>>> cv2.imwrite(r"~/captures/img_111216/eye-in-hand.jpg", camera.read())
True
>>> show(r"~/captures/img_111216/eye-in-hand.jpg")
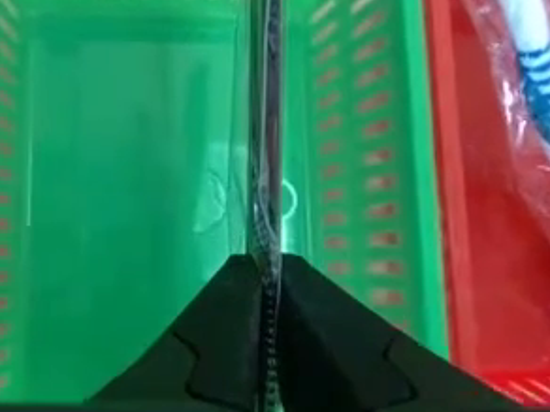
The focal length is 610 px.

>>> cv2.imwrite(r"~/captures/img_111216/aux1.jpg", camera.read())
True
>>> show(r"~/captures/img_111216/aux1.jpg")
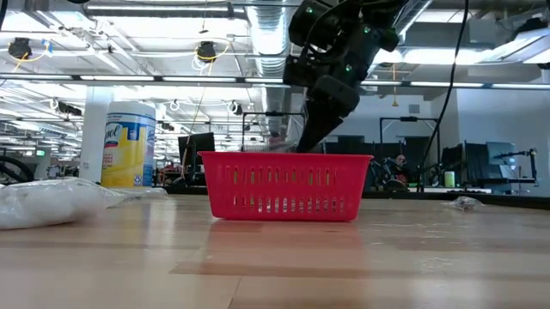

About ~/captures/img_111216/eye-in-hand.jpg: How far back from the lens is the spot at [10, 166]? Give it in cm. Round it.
Around 16 cm
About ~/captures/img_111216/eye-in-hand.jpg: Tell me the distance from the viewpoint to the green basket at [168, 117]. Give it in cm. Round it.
Around 18 cm
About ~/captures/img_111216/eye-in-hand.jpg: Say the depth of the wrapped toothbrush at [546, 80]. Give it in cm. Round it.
Around 17 cm
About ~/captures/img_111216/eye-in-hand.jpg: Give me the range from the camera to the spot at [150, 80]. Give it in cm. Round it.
Around 18 cm
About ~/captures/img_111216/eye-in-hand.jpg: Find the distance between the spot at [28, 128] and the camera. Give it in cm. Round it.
Around 17 cm
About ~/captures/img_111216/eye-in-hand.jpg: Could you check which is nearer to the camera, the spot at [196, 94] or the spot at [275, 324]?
The spot at [275, 324]
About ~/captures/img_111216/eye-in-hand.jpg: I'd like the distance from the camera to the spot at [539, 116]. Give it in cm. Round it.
Around 17 cm
